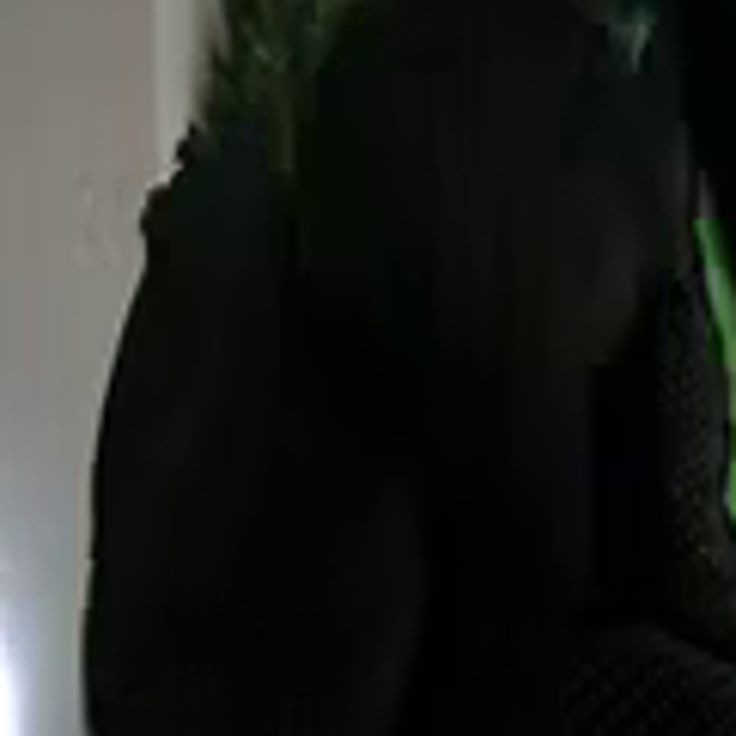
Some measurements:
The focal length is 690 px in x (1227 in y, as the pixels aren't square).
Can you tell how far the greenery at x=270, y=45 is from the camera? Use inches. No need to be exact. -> Estimated at 119 inches.
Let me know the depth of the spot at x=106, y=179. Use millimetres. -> 3068 millimetres.
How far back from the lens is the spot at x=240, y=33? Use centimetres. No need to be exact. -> About 309 centimetres from the camera.
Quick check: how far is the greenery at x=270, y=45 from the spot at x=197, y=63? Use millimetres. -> It comes to 317 millimetres.
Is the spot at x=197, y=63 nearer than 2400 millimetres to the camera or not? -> No.
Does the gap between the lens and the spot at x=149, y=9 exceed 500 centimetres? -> No.
